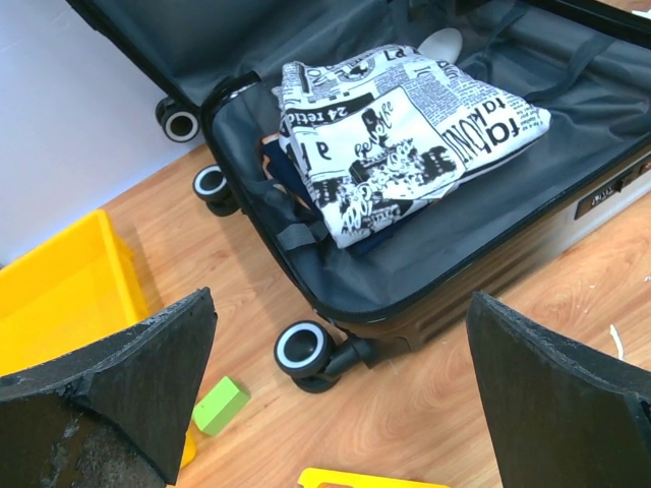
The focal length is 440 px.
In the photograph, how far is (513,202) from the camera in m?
0.443

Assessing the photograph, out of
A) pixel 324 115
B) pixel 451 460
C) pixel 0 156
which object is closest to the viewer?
pixel 451 460

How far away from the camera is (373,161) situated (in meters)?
0.436

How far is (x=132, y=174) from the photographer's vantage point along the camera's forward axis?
0.725 meters

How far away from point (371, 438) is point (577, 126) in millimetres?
393

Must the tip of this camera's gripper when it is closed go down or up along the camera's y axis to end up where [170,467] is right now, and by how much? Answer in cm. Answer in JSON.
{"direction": "down", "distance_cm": 3.7}

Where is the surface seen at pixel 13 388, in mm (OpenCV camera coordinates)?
(-48, 23, 70)

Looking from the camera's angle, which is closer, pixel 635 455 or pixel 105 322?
pixel 635 455

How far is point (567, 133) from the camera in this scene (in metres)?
0.471

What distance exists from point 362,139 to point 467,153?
11.3 cm

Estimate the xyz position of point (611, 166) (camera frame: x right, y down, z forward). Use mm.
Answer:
(225, -61, 333)

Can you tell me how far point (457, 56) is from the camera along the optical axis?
60.1 centimetres

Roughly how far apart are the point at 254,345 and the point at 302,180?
0.185m

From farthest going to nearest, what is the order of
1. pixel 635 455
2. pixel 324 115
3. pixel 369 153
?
pixel 324 115 > pixel 369 153 > pixel 635 455

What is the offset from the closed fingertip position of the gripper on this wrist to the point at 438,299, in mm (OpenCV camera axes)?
(83, 24, 188)

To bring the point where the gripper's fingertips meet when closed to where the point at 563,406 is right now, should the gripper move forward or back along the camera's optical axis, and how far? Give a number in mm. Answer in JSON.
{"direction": "back", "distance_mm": 66}

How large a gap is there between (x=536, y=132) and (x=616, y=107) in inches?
4.35

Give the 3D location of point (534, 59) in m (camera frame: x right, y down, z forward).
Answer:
(0.248, -0.219, 0.508)

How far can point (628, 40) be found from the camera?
409mm

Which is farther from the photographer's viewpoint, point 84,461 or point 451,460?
point 451,460

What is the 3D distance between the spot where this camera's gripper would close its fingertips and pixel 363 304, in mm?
258

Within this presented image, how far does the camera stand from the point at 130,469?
0.090 m

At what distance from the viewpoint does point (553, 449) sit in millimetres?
86

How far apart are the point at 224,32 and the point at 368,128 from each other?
0.801 feet

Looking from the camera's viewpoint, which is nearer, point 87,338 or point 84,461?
point 84,461

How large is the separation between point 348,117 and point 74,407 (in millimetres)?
452

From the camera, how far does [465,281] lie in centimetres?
33.7
